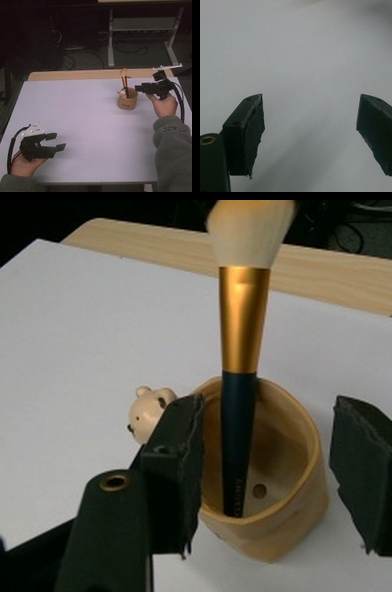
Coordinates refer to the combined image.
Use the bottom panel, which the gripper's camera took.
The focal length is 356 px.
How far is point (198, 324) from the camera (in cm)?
33.1
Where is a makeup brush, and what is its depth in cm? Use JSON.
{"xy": [242, 347], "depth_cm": 15.4}
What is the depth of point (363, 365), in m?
0.26
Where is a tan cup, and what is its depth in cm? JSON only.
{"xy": [288, 470], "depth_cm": 20.6}
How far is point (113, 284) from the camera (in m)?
0.41
